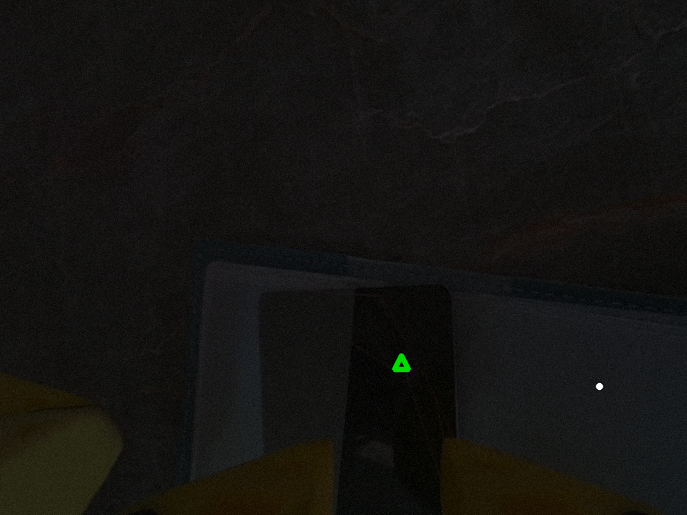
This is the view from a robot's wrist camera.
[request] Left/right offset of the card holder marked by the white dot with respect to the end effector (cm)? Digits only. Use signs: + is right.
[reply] 4.0
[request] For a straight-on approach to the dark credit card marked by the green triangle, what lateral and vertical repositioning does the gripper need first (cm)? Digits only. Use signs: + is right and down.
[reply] (0.3, -1.1)
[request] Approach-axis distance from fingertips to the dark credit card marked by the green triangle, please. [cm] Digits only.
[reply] 1.8
